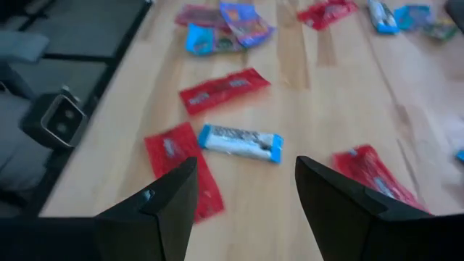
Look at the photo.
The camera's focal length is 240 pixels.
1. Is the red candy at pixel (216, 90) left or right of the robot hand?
left
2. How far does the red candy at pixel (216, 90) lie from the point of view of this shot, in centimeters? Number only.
29.9
